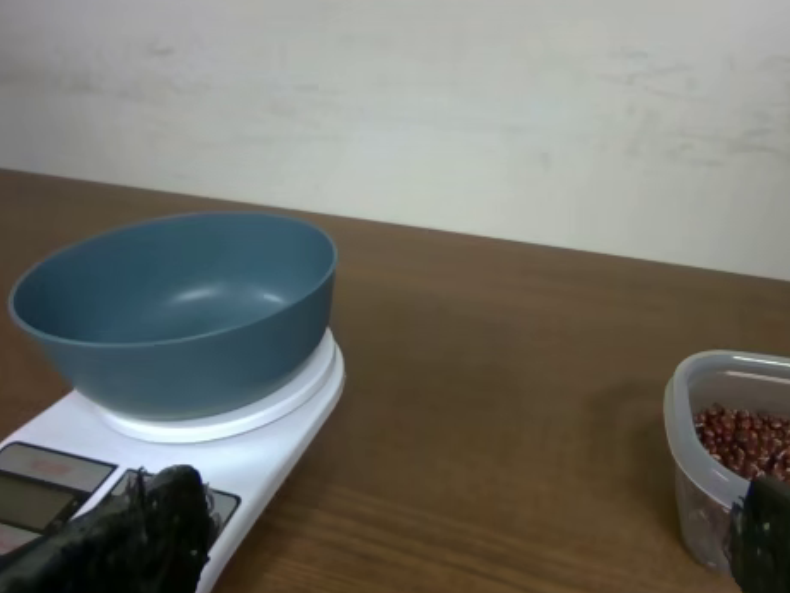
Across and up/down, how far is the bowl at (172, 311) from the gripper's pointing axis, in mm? 214 to the left, 98 down
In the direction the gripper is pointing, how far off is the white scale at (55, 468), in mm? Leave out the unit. 151
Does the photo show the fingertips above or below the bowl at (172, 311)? below
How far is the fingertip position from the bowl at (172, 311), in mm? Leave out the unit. 359
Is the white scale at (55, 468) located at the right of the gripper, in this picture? no
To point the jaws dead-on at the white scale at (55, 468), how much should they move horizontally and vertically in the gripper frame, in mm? 222 to the left, 131 down
